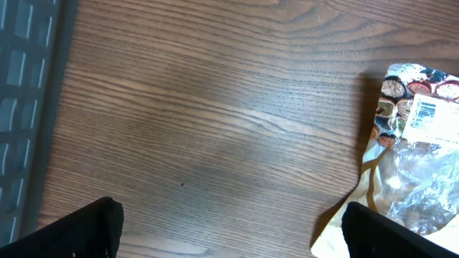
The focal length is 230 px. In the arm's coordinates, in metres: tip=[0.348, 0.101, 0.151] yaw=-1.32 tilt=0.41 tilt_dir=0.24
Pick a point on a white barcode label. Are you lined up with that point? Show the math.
White barcode label: pixel (431, 127)
Where the gripper would land: (228, 154)
Error right in the picture ≈ 0.183 m
Error up in the picture ≈ 0.032 m
Picture right, in the arm's axes = (cos(yaw), sin(yaw)) = (cos(-1.32), sin(-1.32)) = (0.248, -0.969)
Picture up, in the arm's axes = (-sin(yaw), cos(yaw)) = (0.969, 0.248)
Move = error right · picture right + error up · picture up = 0.183 · (0.248, -0.969) + 0.032 · (0.969, 0.248) = (0.076, -0.169) m
Goal = tip + move = (0.348, 0.101) + (0.076, -0.169) = (0.424, -0.068) m
Distance to move = √(0.076² + (-0.169)²) = 0.185 m
Lined up (within 0.02 m)? 0.185 ≥ 0.02, so no
